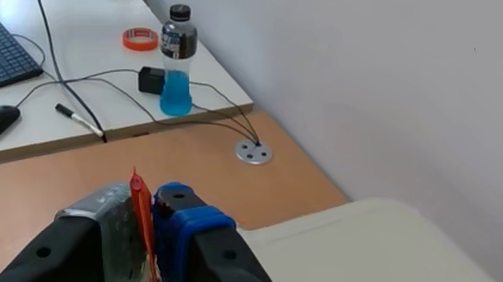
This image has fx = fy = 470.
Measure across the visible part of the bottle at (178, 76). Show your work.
Physical size ≈ 22.2 cm
Endpoints: (178, 115), (180, 5)
Size in pixels = sqrt((180 - 178)^2 + (115 - 5)^2) = 110 px
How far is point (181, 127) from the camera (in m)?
0.961
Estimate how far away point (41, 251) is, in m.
0.091
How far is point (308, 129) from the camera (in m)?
0.907
